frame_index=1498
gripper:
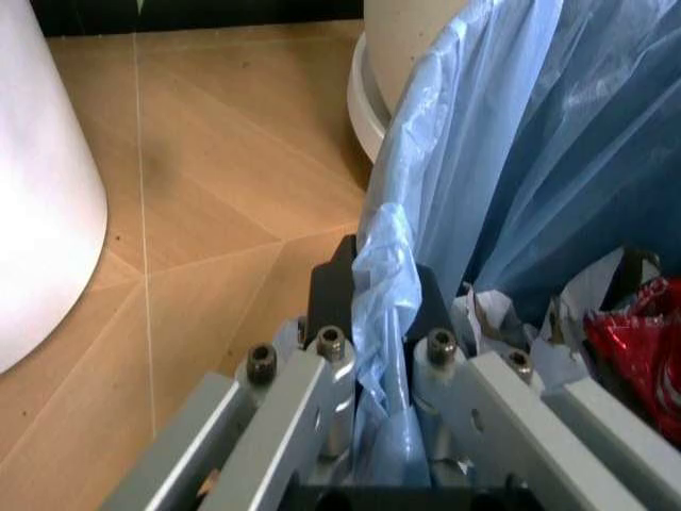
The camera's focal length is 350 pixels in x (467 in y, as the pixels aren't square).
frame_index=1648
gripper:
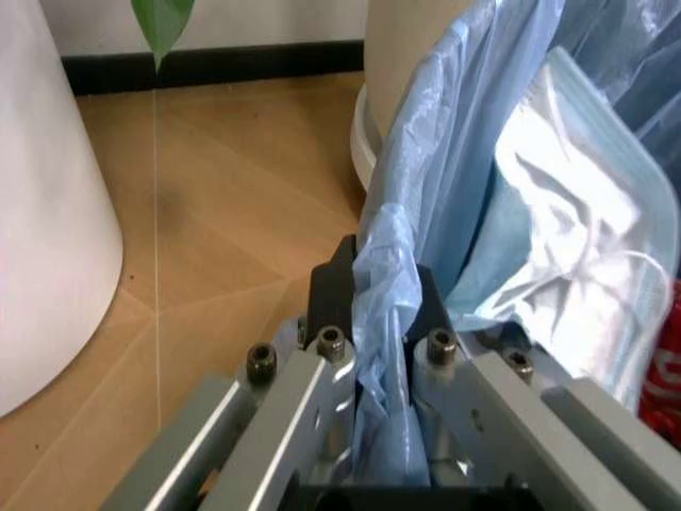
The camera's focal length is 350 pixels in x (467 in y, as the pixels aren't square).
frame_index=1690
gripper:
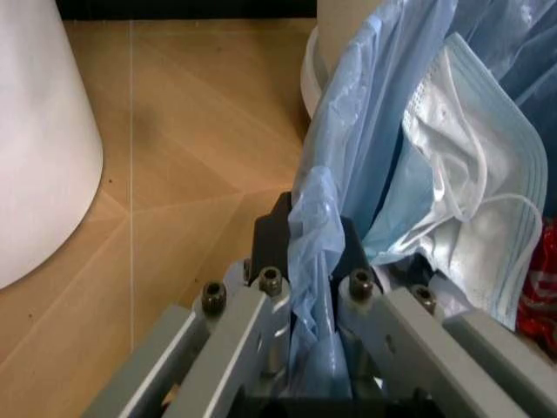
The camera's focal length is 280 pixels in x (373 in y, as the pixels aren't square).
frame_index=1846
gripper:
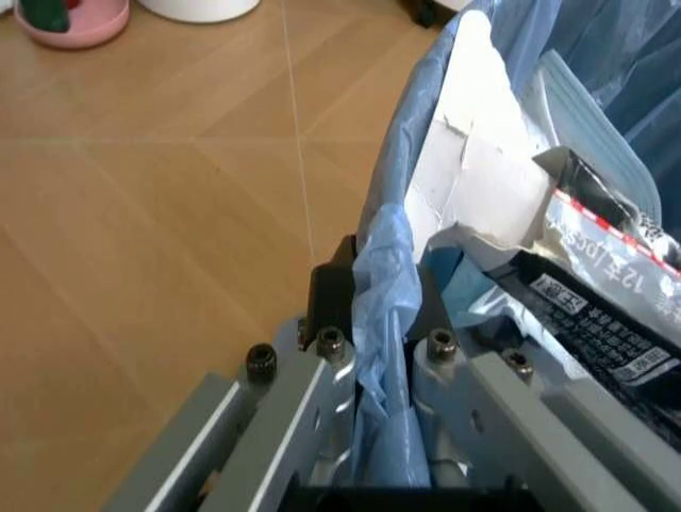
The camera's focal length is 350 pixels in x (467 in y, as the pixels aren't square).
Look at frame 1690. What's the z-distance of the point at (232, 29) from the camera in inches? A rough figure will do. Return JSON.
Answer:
{"value_in": 29}
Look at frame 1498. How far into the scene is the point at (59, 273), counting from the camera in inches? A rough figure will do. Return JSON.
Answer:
{"value_in": 16}
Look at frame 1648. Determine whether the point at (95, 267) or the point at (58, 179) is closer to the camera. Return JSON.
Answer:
{"value": "point at (58, 179)"}
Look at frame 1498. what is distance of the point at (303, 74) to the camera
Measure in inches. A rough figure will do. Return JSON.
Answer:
{"value_in": 28}
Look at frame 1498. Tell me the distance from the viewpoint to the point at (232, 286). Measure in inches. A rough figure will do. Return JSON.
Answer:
{"value_in": 19}
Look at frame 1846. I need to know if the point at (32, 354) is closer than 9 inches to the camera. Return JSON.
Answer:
{"value": false}
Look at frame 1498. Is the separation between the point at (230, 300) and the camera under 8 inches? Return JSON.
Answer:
{"value": false}
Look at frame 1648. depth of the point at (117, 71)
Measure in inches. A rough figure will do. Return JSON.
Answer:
{"value_in": 27}
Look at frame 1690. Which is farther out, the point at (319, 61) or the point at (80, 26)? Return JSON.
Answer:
{"value": "point at (80, 26)"}
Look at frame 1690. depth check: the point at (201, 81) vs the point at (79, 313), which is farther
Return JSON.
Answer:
{"value": "point at (201, 81)"}
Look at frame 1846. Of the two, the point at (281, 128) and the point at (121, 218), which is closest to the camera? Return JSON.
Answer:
{"value": "point at (121, 218)"}
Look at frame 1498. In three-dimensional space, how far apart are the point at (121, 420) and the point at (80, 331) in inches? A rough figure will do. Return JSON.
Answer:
{"value_in": 4}
